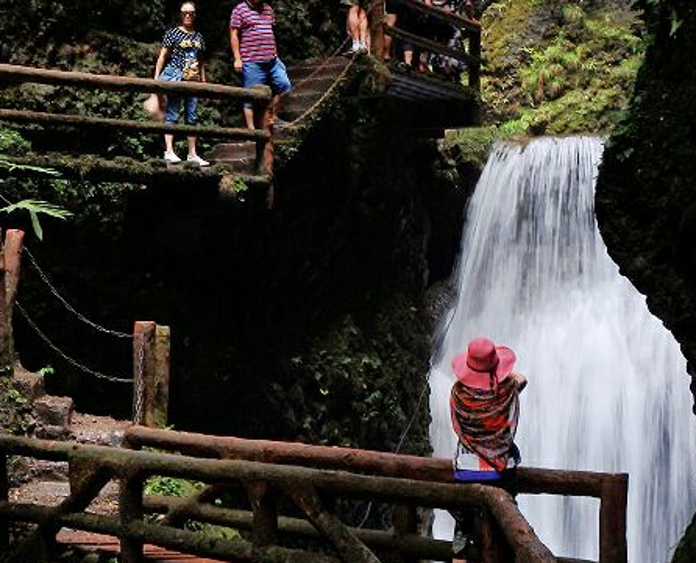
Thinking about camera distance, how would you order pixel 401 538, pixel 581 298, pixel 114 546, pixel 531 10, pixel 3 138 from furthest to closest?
pixel 531 10, pixel 581 298, pixel 3 138, pixel 114 546, pixel 401 538

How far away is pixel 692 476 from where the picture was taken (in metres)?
16.3

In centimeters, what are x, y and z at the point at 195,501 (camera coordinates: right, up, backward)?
(-102, -148, -752)

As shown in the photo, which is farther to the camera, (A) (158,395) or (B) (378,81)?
(B) (378,81)

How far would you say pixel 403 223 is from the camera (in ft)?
60.8

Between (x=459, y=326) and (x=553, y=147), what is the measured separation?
143 inches

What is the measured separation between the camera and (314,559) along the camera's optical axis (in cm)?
609

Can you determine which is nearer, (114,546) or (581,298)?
(114,546)

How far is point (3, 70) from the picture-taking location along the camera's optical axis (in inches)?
415

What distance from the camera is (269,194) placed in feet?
42.6

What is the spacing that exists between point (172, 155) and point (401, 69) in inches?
159

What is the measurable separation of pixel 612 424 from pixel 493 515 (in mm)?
13226

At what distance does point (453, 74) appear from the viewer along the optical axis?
17.6 meters

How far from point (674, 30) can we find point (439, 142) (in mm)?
13038

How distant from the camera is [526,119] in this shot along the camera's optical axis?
22674mm

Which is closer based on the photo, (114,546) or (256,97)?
(114,546)

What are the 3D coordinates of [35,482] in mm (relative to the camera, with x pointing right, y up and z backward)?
(-2668, -1718, -9465)

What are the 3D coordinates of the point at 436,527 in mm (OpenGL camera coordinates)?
(1508, -4223, -19384)

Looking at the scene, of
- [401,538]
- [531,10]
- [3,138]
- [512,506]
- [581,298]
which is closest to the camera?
[512,506]

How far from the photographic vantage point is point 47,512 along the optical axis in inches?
306

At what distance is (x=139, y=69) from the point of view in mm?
13866

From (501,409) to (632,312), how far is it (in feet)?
43.3

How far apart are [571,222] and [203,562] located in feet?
44.7
